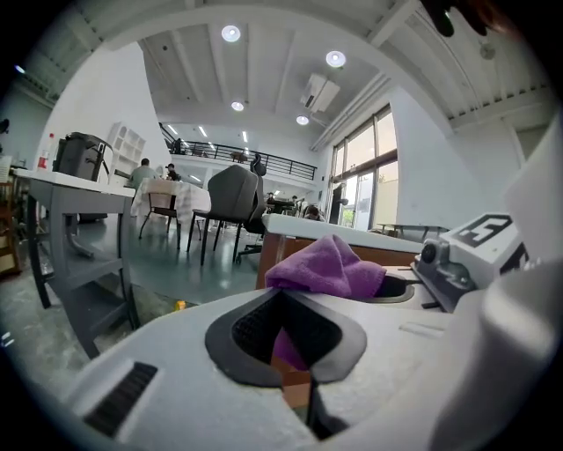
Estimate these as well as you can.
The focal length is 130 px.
The nearer to the camera, of pixel (x=331, y=254) and pixel (x=246, y=202), is pixel (x=331, y=254).
From the camera's viewpoint, the closer of pixel (x=228, y=145) and the dark office chair located at (x=230, y=199) is the dark office chair located at (x=230, y=199).
The nearer to the camera, of pixel (x=195, y=257) and pixel (x=271, y=292), is pixel (x=271, y=292).
